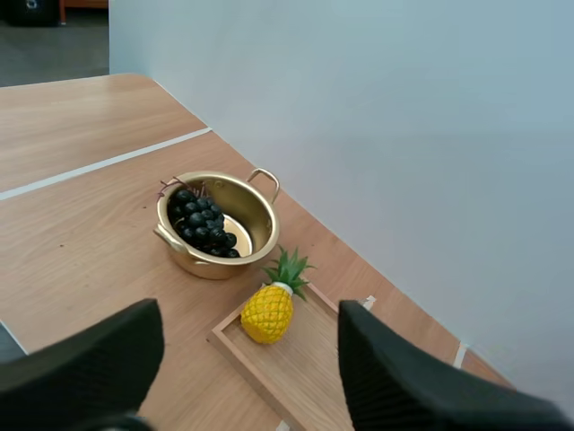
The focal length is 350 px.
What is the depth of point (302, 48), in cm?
52.6
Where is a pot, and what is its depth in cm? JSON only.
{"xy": [252, 219], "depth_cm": 54.3}
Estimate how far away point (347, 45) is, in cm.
48.6
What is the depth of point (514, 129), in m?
0.415
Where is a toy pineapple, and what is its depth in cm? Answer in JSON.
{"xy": [267, 313], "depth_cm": 39.9}
